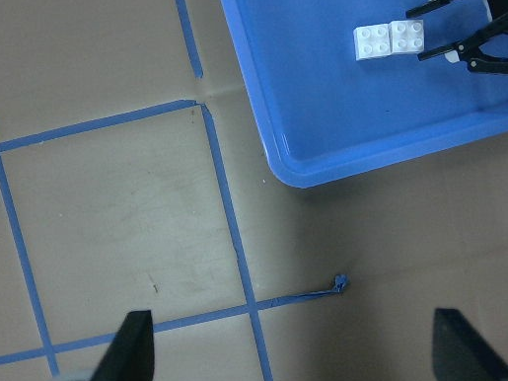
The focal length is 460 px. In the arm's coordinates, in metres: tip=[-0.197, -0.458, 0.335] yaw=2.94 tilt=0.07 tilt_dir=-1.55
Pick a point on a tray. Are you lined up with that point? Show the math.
Tray: at (238, 10)
Spot straight below the gripper: (279, 188)
Gap right in the image ≈ -0.038 m
Gap up in the image ≈ 0.185 m
Image right, in the arm's axes = (cos(yaw), sin(yaw)) = (cos(2.94), sin(2.94)) = (-0.980, 0.200)
Image up, in the arm's axes = (-sin(yaw), cos(yaw)) = (-0.200, -0.980)
Move = gap right × image right + gap up × image up = -0.038 × (-0.980, 0.200) + 0.185 × (-0.200, -0.980) = (0.000, -0.189) m
New position = tip + move = (-0.197, -0.458) + (0.000, -0.189) = (-0.197, -0.647) m
Length of the move = √(0.000² + (-0.189)²) = 0.189 m
Lined up (within 0.02 m)? 0.189 ≥ 0.02, so no
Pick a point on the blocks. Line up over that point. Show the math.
Blocks: at (391, 39)
Spot straight below the gripper: (279, 188)
Gap right in the image ≈ 0.118 m
Gap up in the image ≈ 0.155 m
Image right, in the arm's axes = (cos(yaw), sin(yaw)) = (cos(2.94), sin(2.94)) = (-0.980, 0.200)
Image up, in the arm's axes = (-sin(yaw), cos(yaw)) = (-0.200, -0.980)
Move = gap right × image right + gap up × image up = 0.118 × (-0.980, 0.200) + 0.155 × (-0.200, -0.980) = (-0.147, -0.128) m
New position = tip + move = (-0.197, -0.458) + (-0.147, -0.128) = (-0.344, -0.586) m
Length of the move = √((-0.147)² + (-0.128)²) = 0.195 m
Lined up to begin with (within 0.02 m)? 0.195 ≥ 0.02, so no
